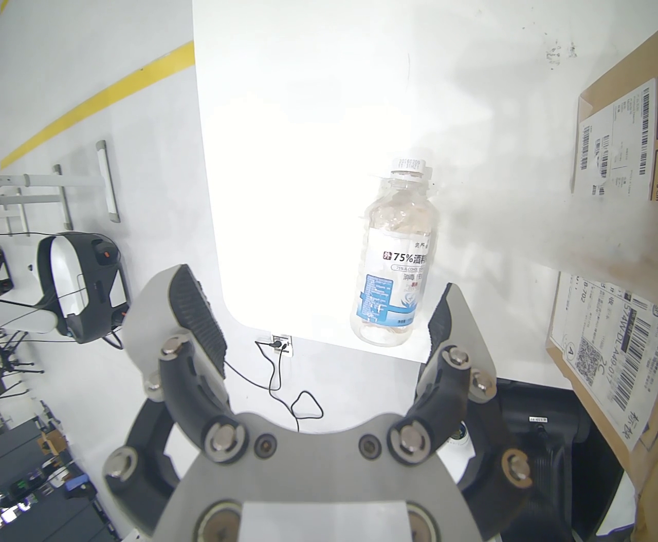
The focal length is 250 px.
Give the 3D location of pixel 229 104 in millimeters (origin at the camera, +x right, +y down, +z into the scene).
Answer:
(-120, -219, 311)

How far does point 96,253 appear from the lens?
1.407 metres

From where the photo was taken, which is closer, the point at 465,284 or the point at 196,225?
the point at 465,284

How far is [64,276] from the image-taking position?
130.1 centimetres

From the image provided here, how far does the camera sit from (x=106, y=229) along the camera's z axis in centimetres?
154.7

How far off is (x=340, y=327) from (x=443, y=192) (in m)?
0.201

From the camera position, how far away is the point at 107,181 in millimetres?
1396

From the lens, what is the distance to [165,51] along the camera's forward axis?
3.485ft

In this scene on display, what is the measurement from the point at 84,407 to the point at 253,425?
388.4 cm

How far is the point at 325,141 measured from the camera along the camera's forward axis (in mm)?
275

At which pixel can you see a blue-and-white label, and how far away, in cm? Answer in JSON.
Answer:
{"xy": [394, 255], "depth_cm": 21.9}

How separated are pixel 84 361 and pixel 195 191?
2.309 meters

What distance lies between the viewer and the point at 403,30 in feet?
0.716

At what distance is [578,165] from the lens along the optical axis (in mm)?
191

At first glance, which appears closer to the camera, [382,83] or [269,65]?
[382,83]

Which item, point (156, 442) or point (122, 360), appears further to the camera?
point (122, 360)

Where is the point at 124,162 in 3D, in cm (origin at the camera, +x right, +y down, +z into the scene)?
(-111.6, -62.1, 133.0)

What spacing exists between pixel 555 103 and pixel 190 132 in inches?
52.23
